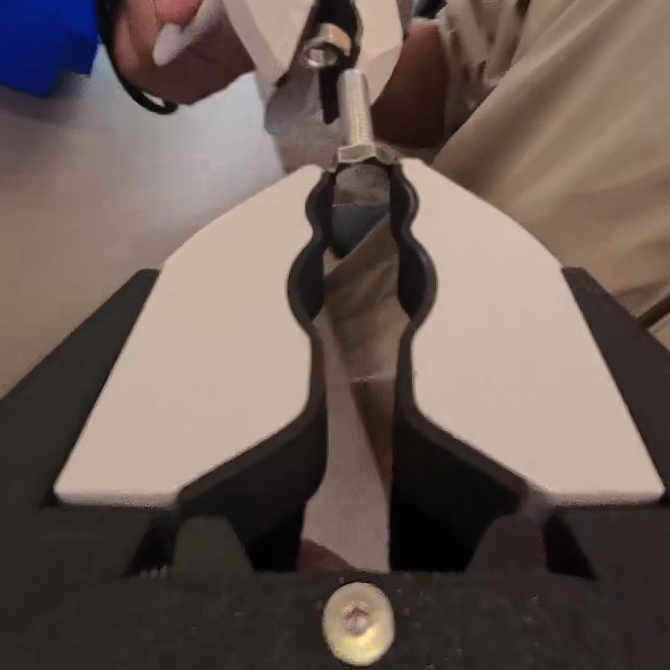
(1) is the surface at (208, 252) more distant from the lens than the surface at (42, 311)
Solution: no
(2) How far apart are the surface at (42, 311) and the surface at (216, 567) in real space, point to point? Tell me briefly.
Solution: Just about 22.4 cm.
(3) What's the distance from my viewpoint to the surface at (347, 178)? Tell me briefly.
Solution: Depth: 13.1 cm.
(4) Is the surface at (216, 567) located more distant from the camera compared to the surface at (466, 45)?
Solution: no
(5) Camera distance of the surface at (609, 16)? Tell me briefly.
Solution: It's roughly 31.1 cm from the lens.
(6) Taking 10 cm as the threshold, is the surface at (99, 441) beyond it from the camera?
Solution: no
